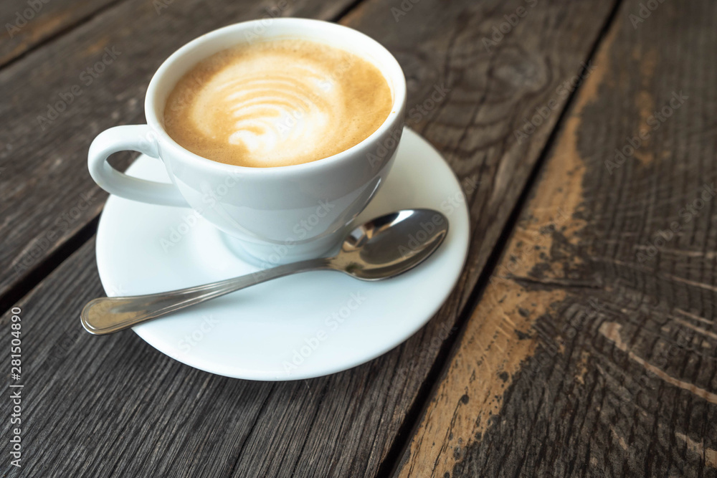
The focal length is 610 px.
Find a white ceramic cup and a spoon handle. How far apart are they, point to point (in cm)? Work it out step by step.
White ceramic cup: pixel (259, 192), depth ≈ 20.9 cm
Spoon handle: pixel (177, 299), depth ≈ 22.6 cm
Difference across the image ≈ 5.1 cm
Depth difference = 22.6 − 20.9 = 1.7 cm
Distance = √(difference across the image² + depth difference²) = √(5.1² + 1.7²) = 5.4 cm
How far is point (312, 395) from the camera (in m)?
0.226
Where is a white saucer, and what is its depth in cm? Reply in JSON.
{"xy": [286, 303], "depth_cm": 23.5}
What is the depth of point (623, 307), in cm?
25.4
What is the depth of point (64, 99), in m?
0.336
